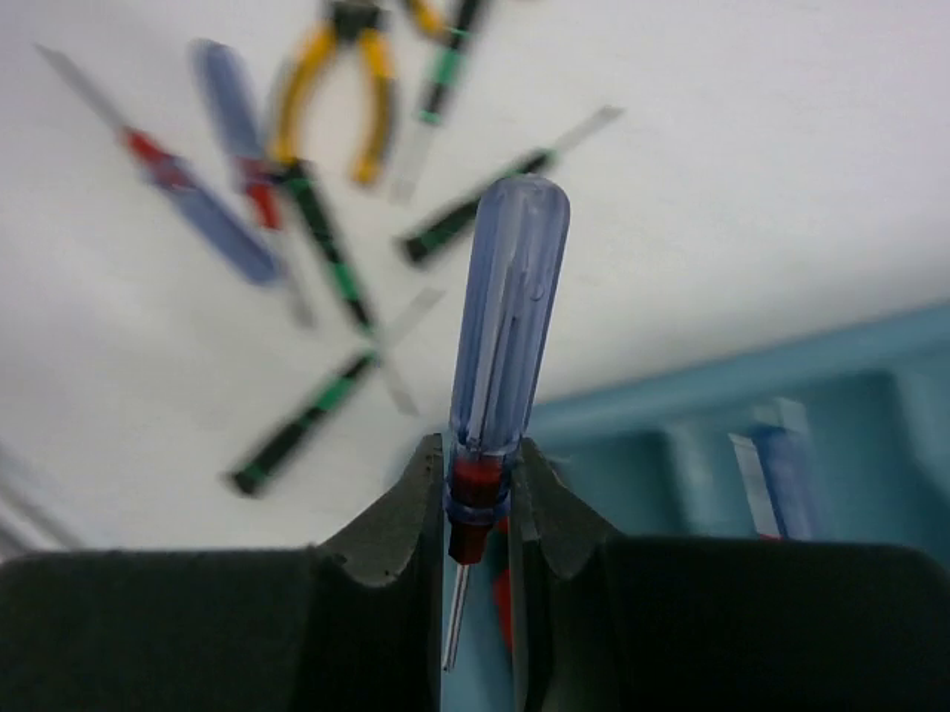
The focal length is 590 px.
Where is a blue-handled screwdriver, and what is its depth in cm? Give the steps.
Position in the image: (202, 208)
Edge pixels: (50, 49), (272, 281)
Size in pixels = √((272 − 50)² + (281 − 49)²) = 321 px
Real size ≈ 17.0 cm
Distance = focal length × real size / size in pixels = 590 × 17.0 / 321 = 31.2 cm
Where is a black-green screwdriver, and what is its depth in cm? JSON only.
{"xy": [443, 229], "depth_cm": 30.9}
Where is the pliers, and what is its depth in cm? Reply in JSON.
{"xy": [351, 21], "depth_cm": 31.0}
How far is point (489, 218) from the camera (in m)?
0.096
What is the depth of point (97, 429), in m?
0.300
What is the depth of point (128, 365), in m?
0.302
